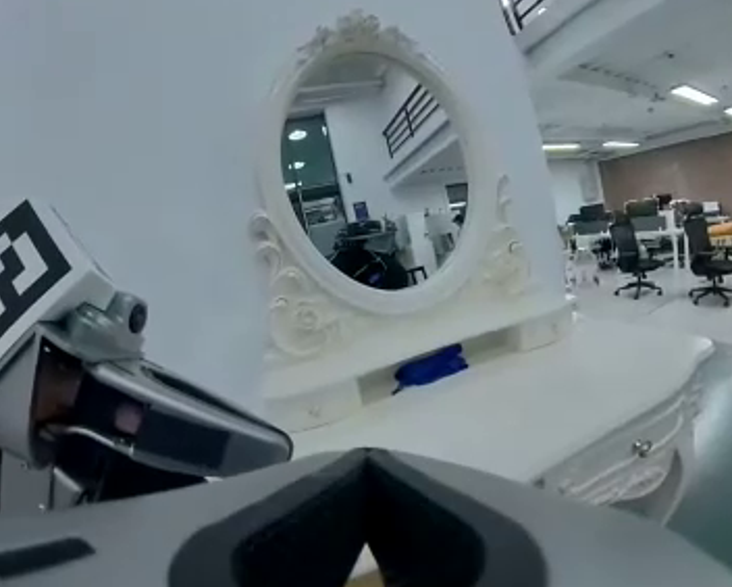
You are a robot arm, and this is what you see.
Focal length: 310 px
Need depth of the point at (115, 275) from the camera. about 56.5 centimeters
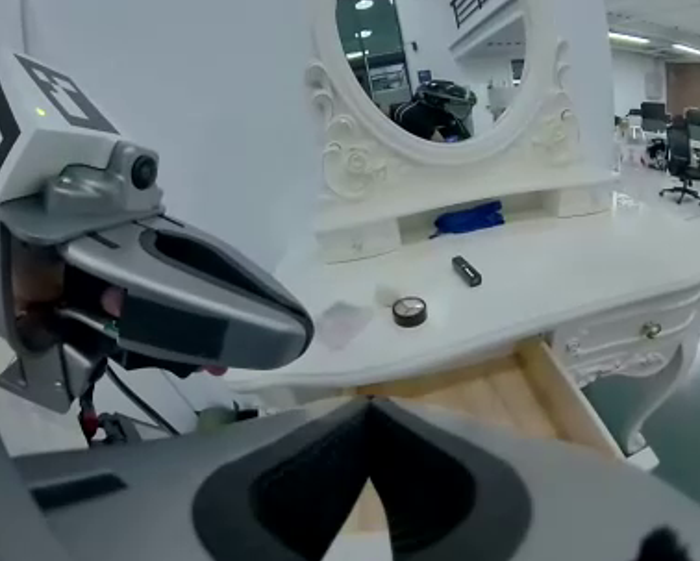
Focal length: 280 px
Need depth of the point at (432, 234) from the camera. about 62.6 centimeters
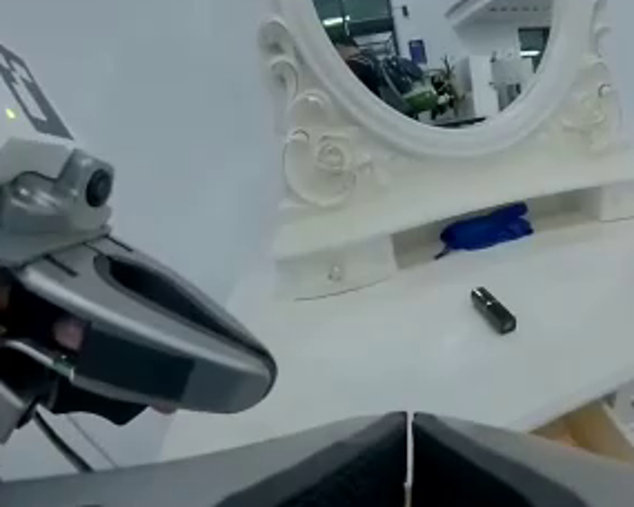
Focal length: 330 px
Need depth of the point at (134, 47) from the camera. about 51.0 centimeters
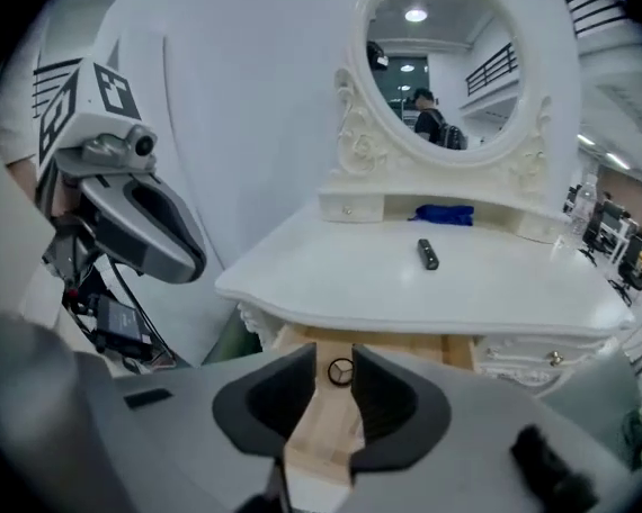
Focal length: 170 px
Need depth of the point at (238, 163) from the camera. about 61.4 centimeters
